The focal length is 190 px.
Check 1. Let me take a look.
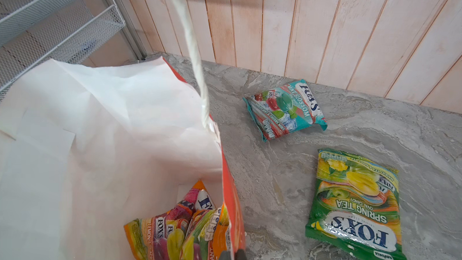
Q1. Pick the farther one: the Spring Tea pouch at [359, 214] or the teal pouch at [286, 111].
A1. the teal pouch

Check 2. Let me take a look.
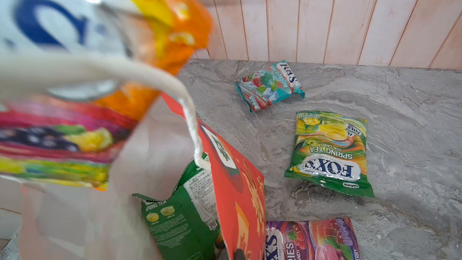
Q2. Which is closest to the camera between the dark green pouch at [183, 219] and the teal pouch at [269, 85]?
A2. the dark green pouch

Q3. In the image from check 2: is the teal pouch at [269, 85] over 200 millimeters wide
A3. no

